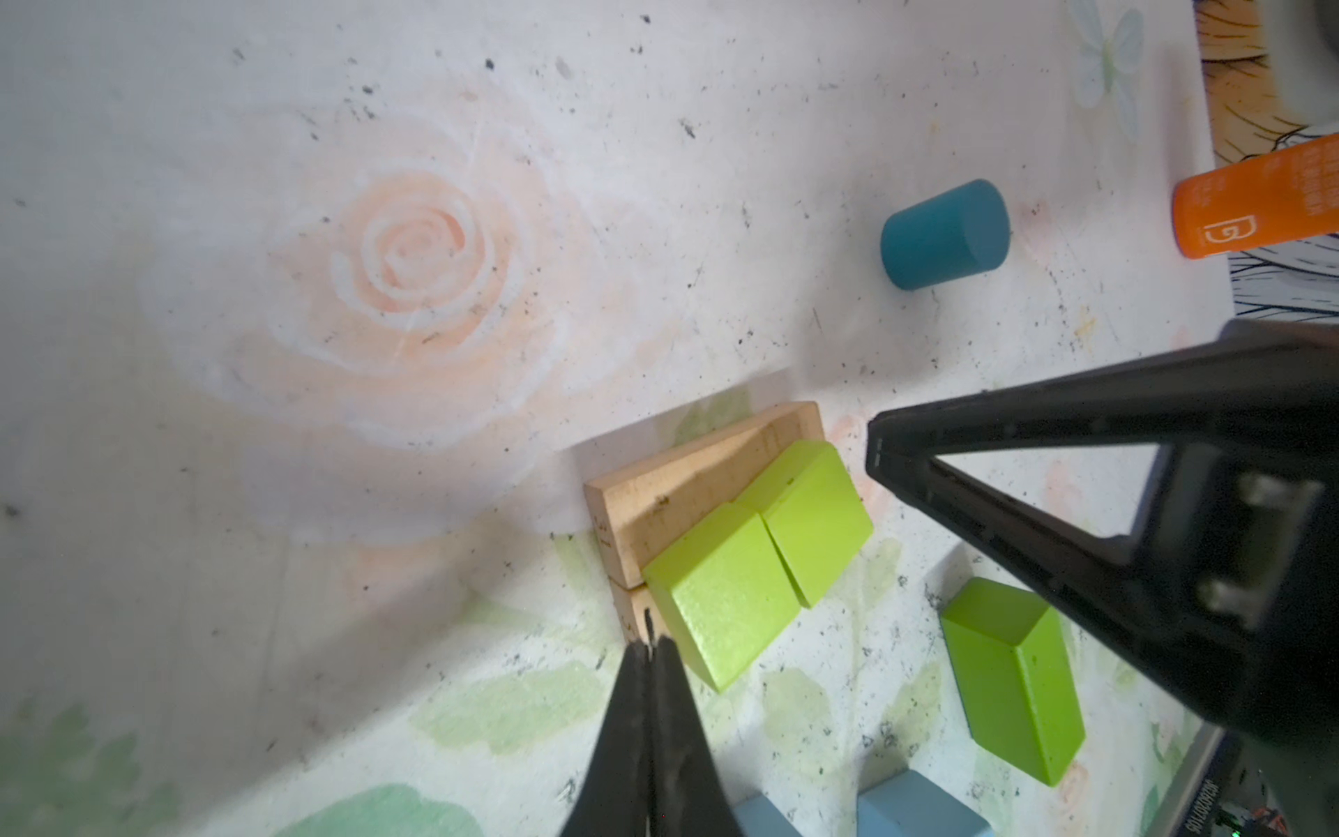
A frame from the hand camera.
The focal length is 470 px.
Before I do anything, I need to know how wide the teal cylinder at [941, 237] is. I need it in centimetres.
2.8 cm.
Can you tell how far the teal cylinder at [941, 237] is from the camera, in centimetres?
16.3 cm.
